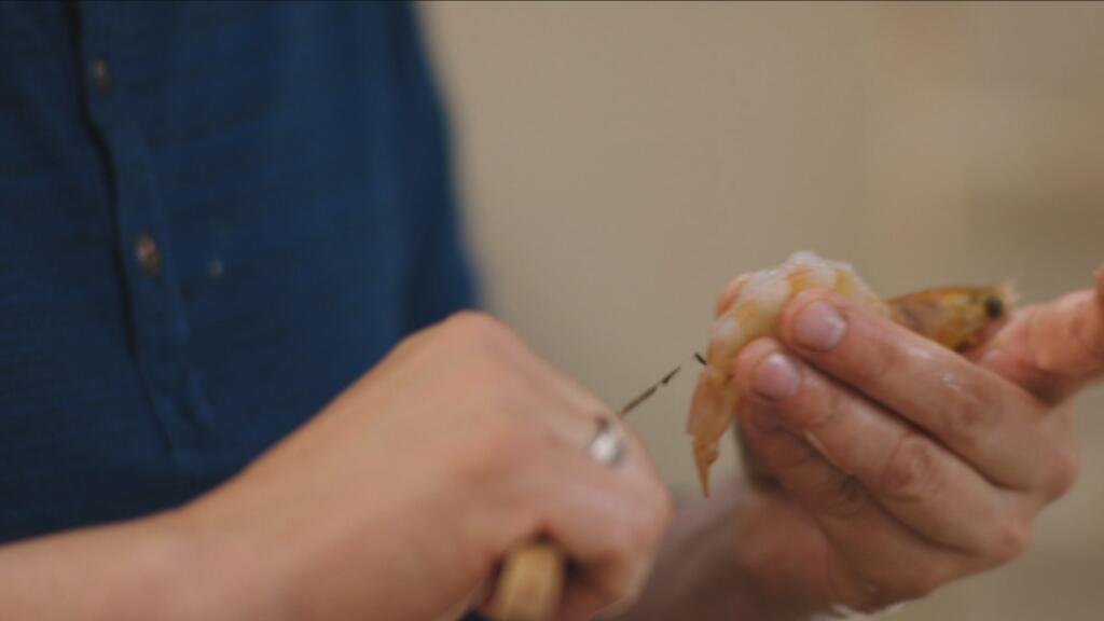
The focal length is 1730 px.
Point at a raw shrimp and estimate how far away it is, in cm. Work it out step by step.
Pixel: (764, 314)
Edge pixels: (702, 371), (1009, 287)
Apparent size = √((1009 − 702)² + (371 − 287)²) = 318 px
Actual size ≈ 9.0 cm
Distance = focal length × actual size ÷ apparent size = 1730 × 9.0 ÷ 318 = 49.0 cm
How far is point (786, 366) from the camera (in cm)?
46.8
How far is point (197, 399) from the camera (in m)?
0.519
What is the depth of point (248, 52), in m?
0.548
